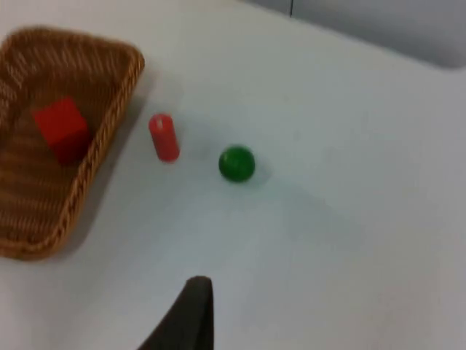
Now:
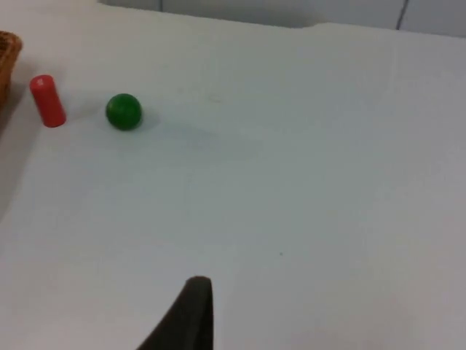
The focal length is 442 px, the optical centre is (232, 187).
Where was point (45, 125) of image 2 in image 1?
[159, 158]
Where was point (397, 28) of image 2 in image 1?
out of view
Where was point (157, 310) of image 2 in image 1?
out of view
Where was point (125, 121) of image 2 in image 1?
[236, 176]
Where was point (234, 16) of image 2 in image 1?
[374, 37]
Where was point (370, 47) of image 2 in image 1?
out of view
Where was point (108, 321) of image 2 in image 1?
out of view
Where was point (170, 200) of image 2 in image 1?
[266, 280]
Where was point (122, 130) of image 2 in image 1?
[232, 182]
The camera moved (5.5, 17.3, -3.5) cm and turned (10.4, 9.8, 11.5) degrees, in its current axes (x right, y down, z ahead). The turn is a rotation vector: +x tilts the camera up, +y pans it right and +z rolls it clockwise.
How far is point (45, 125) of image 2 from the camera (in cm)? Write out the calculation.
Match in image 1: (159, 158)
Lens distortion: small
With the camera's turn undone = (159, 158) rotated by (-10.4, -9.8, -11.5) degrees = (81, 263)
Parallax in y = 263 - 125 = 138 px
Pixels from centre = 263 - 187 = 76 px
Depth = (focal length * move down - pixels from centre * move ahead) / parallax = (442 * 17.3 - 76 * (-3.5)) / 138 = (7646.6 - (-266)) / 138 = 7912.6 / 138 = 57.3 cm
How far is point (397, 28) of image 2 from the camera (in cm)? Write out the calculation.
Match in image 1: out of view, so can't triangulate
Depth by eye: about 73.2 cm
